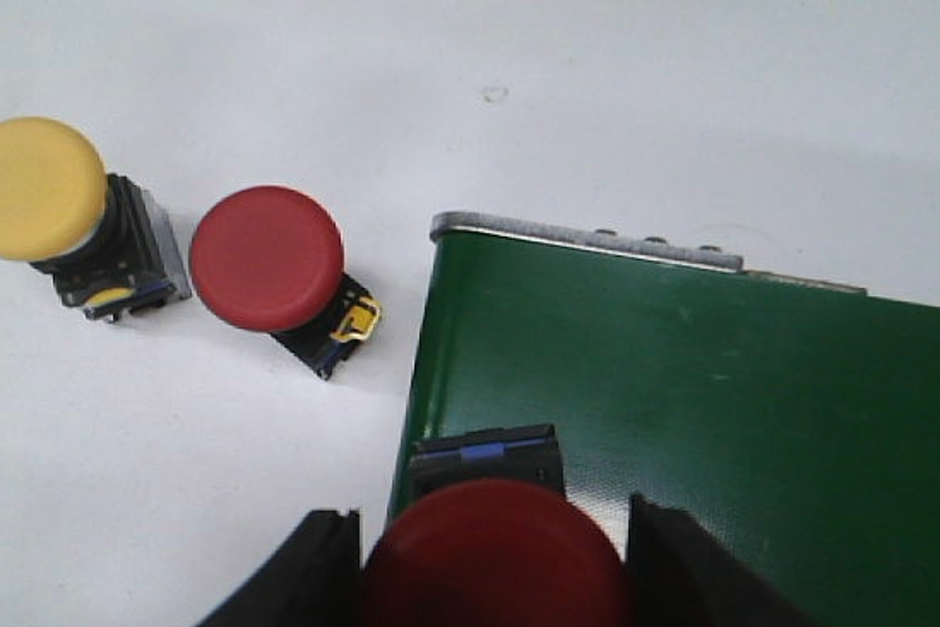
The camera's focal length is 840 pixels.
Operator: To grasp the red button at 267,257, what opening width is needed?
Robot: 3.8 centimeters.
Operator: What is the depth value of the yellow button at 28,184?
Robot: 21.3 centimeters.
